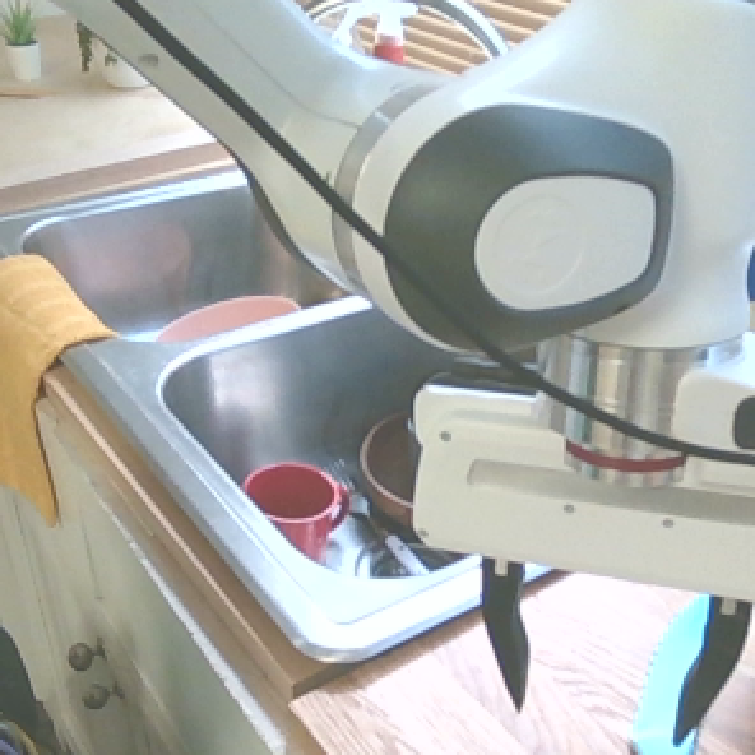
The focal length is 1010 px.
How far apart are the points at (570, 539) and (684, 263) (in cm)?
14.5
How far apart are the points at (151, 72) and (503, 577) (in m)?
0.28
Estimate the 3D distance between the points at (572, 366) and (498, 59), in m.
0.12
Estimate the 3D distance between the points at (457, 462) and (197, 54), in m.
0.21
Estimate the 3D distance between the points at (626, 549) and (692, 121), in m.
0.19
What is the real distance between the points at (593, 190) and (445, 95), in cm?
6.0
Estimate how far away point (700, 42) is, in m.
0.35
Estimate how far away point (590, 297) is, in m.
0.35
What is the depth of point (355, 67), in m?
0.42
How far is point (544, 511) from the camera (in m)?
0.47
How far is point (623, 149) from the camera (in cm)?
34.1
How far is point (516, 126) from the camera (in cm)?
33.0
